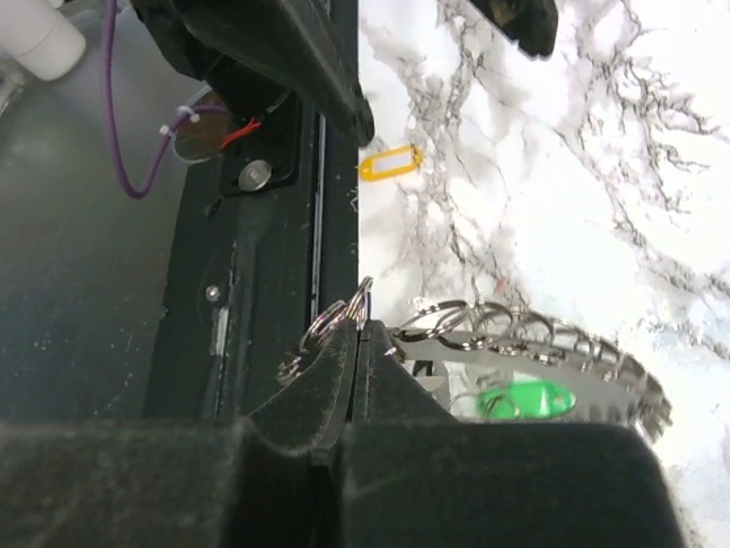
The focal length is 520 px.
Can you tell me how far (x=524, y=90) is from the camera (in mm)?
359

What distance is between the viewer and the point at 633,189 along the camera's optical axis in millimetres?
296

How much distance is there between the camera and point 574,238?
298mm

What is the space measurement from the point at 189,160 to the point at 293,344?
221mm

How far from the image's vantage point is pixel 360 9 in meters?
0.47

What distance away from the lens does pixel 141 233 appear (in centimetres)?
44.9

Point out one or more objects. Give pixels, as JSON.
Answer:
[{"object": "ring", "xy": [537, 341]}]

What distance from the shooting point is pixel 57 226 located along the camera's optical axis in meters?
0.50

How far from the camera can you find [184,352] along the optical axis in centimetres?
37.2

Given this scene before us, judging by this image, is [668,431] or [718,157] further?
[718,157]

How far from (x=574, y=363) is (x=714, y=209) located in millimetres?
184

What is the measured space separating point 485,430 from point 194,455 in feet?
0.06

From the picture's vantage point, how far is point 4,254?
1.696 feet

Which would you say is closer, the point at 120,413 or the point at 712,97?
the point at 712,97

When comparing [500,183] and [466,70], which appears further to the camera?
[466,70]

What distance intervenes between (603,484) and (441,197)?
0.32 meters

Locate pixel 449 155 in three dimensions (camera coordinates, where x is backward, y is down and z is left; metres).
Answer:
(-0.359, -0.083, -0.060)

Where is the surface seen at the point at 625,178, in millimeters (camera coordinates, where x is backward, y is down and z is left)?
(-301, -57, -156)
